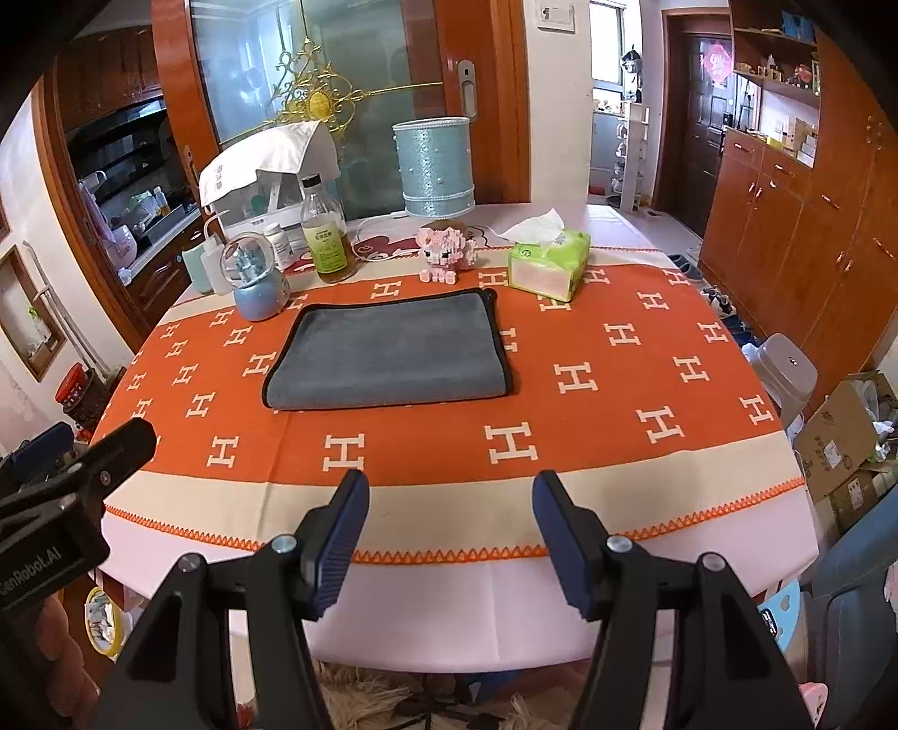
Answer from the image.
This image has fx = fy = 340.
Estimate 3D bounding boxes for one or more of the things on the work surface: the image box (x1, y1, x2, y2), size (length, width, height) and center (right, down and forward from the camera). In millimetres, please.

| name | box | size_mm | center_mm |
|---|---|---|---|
| gray folded towel | [262, 289, 513, 410] | [289, 185, 30] | [-81, -26, 432] |

